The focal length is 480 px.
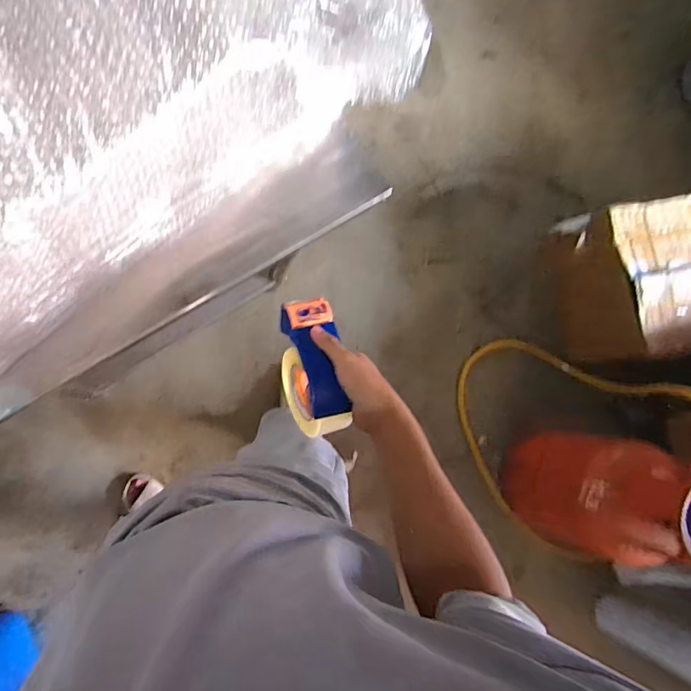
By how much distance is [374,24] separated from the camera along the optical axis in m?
0.520

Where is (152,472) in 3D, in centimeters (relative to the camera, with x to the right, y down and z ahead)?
(-55.5, 35.9, 127.7)

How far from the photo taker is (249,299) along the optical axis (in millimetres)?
1358

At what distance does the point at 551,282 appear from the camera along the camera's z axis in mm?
1619

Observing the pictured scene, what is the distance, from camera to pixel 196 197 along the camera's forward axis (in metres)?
0.615

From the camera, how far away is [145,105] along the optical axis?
1.320ft

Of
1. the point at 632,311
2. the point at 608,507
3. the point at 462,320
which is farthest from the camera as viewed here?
the point at 462,320

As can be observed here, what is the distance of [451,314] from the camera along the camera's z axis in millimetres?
1667

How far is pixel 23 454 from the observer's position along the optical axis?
1181 mm

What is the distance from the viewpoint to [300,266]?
1437mm

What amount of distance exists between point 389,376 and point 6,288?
4.178 ft

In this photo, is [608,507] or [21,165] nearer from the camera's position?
[21,165]

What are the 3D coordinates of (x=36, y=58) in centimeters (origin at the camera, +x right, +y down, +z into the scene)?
(-24.6, -22.9, 34.2)

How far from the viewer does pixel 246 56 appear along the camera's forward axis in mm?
441

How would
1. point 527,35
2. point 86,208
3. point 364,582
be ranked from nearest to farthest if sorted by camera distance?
point 86,208 < point 364,582 < point 527,35

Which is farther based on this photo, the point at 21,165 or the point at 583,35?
the point at 583,35

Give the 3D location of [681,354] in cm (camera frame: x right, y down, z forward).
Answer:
(82.6, 2.4, 138.9)

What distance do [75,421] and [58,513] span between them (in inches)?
10.25

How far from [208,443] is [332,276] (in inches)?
25.04

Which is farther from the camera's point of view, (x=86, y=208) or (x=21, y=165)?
(x=86, y=208)

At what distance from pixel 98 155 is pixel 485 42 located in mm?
1868

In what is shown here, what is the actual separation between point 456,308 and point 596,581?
2.938 ft

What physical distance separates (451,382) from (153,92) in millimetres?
1325
